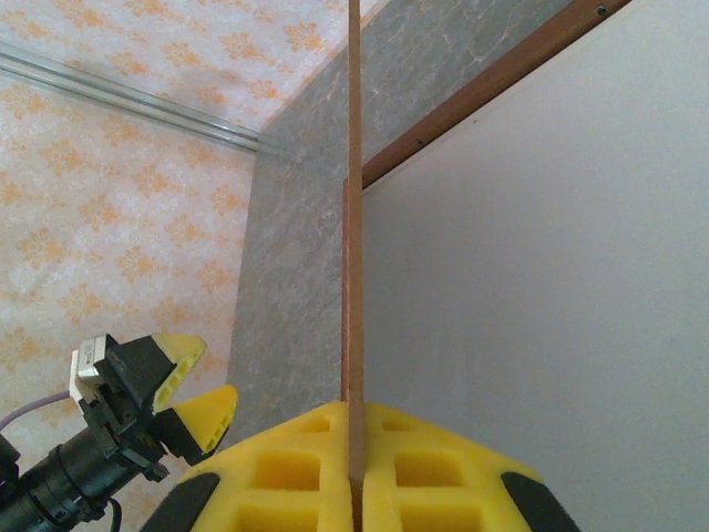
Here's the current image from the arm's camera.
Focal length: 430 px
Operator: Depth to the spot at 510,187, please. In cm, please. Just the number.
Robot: 27.5
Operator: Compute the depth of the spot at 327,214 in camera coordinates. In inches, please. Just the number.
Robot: 19.2
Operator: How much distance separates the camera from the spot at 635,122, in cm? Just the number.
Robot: 21.5
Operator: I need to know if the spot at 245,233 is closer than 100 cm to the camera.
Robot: yes
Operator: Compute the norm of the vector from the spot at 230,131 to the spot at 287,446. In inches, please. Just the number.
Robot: 30.9
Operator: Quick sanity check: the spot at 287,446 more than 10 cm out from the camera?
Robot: no
